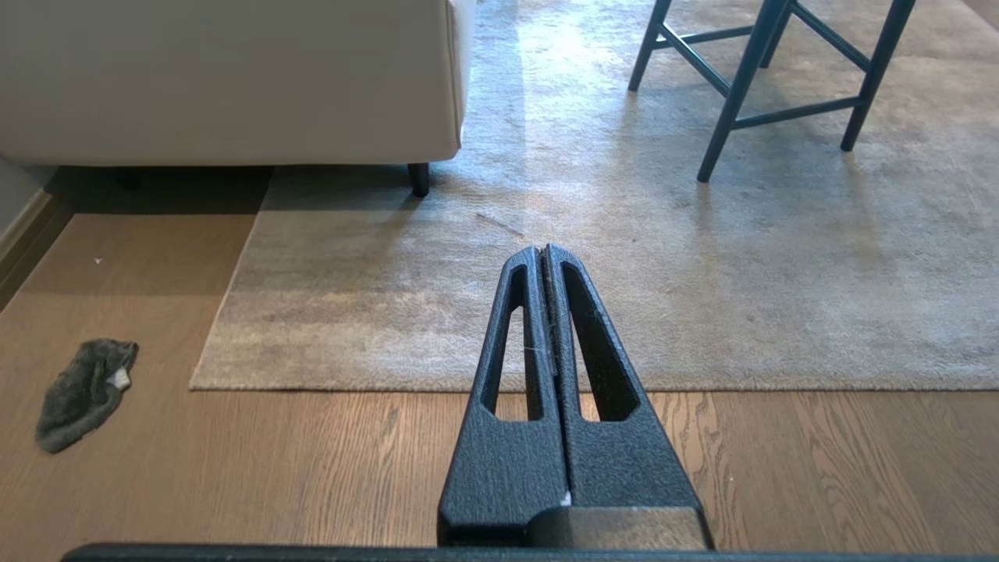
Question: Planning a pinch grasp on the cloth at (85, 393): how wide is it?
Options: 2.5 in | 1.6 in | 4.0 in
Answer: 4.0 in

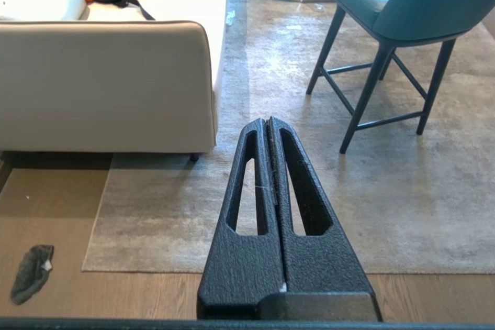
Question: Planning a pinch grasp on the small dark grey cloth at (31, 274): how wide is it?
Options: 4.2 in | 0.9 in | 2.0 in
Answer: 4.2 in

